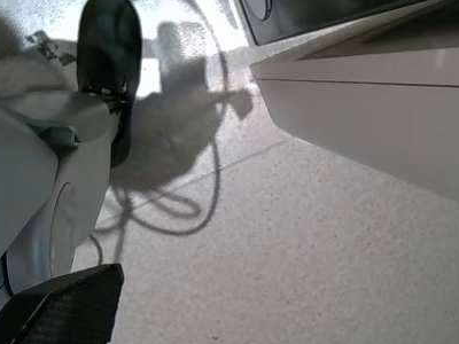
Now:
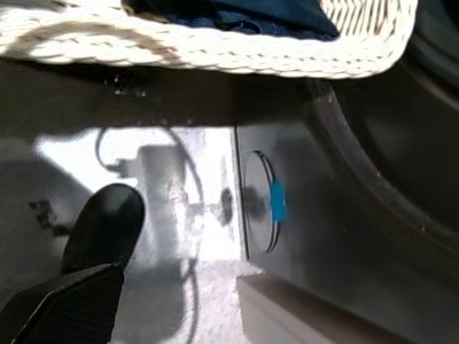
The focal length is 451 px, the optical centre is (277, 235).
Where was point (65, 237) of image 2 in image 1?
[73, 64]
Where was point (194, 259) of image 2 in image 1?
[203, 57]
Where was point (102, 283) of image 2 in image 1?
on the gripper
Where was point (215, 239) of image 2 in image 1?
[216, 29]
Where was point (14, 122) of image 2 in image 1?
out of view
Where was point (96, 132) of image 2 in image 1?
out of view
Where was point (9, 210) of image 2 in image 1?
[11, 49]
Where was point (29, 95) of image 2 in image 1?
out of view
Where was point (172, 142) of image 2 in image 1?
out of view
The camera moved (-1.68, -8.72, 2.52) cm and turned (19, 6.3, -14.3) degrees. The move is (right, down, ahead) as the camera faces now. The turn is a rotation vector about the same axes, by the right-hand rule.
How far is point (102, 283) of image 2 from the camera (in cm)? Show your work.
Same point in image 1: it moves with the camera, so can't triangulate
Depth: about 9.7 cm
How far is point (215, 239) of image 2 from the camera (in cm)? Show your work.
Same point in image 1: (216, 29)
Lens distortion: small
Corrected for the turn = (216, 29) rotated by (-19, -6.3, 14.3) degrees = (204, 175)
Parallax in y = 175 - 239 = -64 px
Pixels from centre = 175 - 235 = -60 px
Depth = (focal length * move down - pixels from centre * move ahead) / parallax = (451 * (-8.72) - (-60) * 2.52) / (-64) = (-3932.72 - (-151.2)) / (-64) = -3781.52 / (-64) = 59.1 cm
